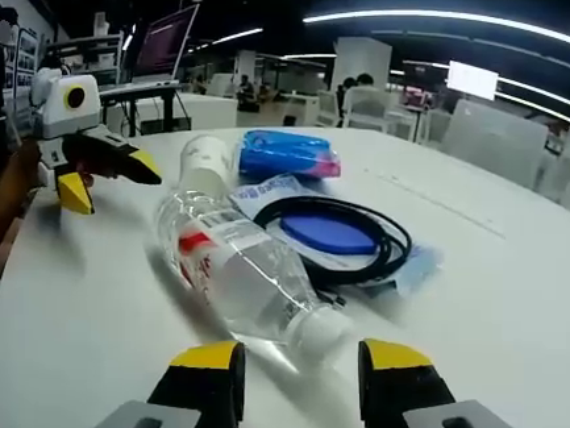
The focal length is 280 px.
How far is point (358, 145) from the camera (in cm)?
76.7
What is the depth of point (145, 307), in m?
0.165
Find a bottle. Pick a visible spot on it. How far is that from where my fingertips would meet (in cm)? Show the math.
Where the fingertips would meet: at (320, 334), depth ≈ 12.8 cm
Bottle: at (246, 273), depth ≈ 14.2 cm
Ahead = object depth − fingertip depth = 14.2 − 12.8 = 1.4 cm
Right of the fingertips ≈ -3.7 cm
Down from the fingertips ≈ -2.8 cm
Total distance = √(ahead² + right² + down²) = √(1.4² + (-3.7)² + (-2.8)²) = 4.8 cm
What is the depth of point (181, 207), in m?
0.188
